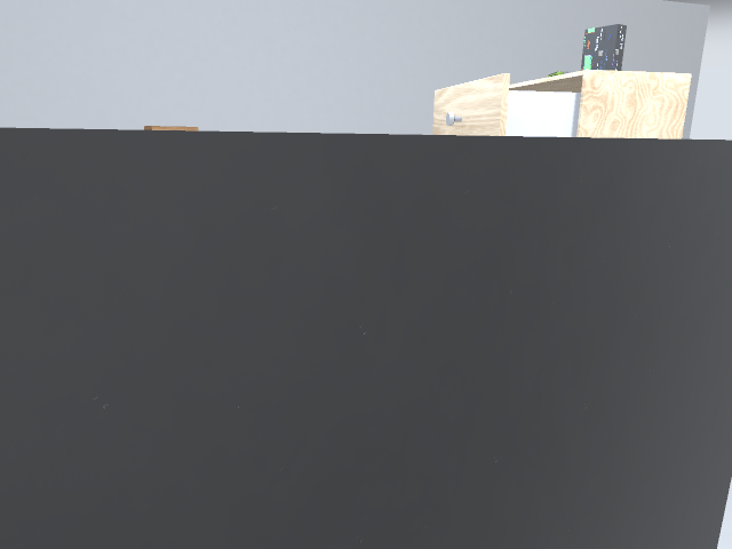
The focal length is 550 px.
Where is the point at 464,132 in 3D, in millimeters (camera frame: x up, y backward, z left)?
(281, -1087, -195)

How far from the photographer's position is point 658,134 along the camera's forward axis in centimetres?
96.5

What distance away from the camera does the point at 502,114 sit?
0.920 m

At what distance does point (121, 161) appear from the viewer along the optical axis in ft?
0.869

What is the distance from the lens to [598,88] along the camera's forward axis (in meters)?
0.926

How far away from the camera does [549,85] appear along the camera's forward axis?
3.670 ft

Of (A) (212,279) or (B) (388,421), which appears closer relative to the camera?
(A) (212,279)

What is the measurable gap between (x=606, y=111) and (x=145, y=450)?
0.909 metres

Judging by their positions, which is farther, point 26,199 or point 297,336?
point 297,336

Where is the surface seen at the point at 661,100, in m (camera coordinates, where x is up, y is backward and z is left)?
(0.301, -0.950, -0.511)

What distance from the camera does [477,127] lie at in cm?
102.1

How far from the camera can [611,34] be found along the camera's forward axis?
1029mm

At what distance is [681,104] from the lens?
958mm

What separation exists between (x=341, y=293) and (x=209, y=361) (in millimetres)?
99

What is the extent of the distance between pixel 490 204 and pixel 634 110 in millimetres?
645

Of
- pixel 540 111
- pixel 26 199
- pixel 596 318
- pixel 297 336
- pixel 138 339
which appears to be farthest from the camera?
pixel 540 111

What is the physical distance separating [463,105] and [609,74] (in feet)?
0.890
